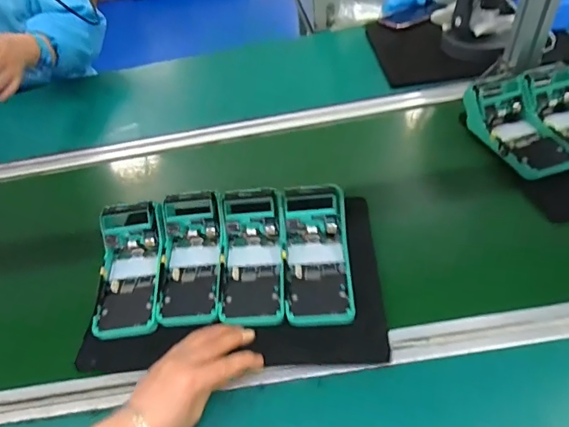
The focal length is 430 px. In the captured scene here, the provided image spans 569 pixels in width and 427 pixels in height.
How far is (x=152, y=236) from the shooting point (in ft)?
1.803

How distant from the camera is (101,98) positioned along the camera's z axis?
0.976 meters

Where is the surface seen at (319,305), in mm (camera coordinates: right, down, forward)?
(37, 101, 473)

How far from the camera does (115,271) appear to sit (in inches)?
21.40

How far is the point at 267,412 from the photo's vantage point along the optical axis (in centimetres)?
42.1

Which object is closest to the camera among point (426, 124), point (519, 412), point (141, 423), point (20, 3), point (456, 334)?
point (141, 423)

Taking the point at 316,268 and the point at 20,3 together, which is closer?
the point at 316,268

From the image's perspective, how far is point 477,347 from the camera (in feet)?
1.475

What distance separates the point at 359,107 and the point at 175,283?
45.2cm

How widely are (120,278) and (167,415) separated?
8.29 inches

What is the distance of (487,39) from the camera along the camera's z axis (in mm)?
786

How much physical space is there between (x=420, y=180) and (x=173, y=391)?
556 mm

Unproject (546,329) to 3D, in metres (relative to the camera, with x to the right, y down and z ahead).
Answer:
(0.269, 0.120, 0.455)

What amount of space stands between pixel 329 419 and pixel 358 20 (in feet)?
2.777

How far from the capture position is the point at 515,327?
46.3 cm

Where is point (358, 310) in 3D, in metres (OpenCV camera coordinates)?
(0.079, 0.105, 0.467)

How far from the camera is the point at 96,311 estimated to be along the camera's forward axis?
0.490 meters

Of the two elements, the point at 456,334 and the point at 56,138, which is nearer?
the point at 456,334

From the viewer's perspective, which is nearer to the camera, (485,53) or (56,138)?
(485,53)

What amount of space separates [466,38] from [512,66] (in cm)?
10.1

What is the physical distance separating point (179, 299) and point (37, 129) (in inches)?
26.52

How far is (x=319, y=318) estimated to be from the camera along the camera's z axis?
461 mm

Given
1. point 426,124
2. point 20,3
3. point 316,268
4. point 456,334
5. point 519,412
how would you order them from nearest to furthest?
point 519,412 < point 456,334 < point 316,268 < point 426,124 < point 20,3
